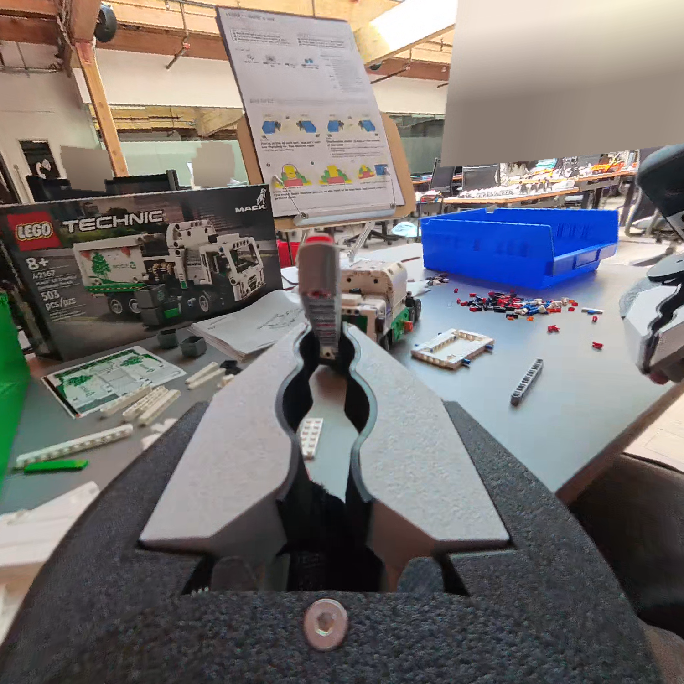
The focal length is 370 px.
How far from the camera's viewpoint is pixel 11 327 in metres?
0.402

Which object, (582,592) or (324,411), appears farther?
(324,411)

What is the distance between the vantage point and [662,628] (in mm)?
320

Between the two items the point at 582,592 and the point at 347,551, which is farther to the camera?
the point at 347,551

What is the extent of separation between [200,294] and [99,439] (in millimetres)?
314

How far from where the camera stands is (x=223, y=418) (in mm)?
89

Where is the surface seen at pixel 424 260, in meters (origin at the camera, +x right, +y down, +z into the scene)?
(0.174, -0.171, 0.816)

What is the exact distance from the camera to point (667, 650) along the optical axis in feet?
0.919

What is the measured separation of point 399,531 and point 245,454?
3.6cm

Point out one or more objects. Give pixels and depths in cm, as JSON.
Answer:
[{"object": "part-built truck", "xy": [377, 298], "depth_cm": 39.6}, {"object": "grey beam assembly", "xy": [318, 291], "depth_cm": 8.0}, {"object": "grey table", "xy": [547, 424], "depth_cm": 29.7}]

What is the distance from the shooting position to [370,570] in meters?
0.179

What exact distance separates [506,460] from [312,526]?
0.141 metres

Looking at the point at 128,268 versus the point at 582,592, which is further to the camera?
the point at 128,268

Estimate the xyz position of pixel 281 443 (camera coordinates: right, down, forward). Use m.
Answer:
(-0.014, 0.023, 0.081)

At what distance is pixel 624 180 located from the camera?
474.4 cm

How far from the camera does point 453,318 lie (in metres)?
0.532

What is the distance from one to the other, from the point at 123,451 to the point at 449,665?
12.78 inches

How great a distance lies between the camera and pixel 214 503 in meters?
0.067
